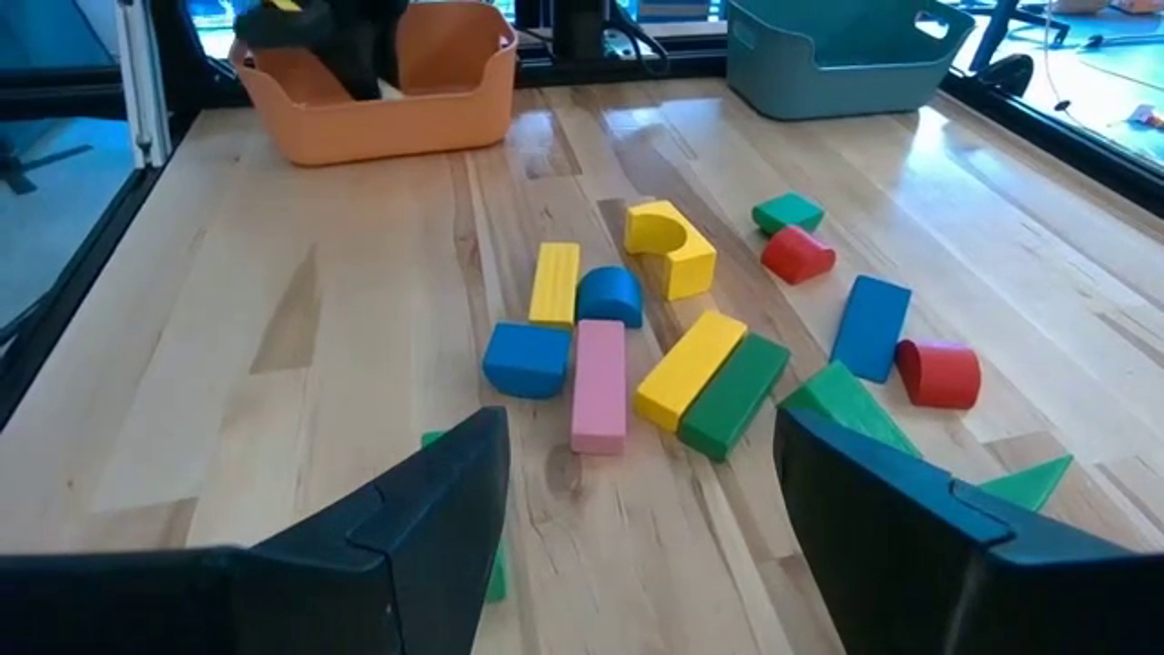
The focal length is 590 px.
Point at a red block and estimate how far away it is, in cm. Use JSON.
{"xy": [939, 370], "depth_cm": 29.1}
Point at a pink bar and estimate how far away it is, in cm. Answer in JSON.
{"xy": [601, 361], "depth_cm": 29.3}
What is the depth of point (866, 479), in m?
0.076
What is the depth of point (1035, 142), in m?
0.522
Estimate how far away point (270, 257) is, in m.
0.371
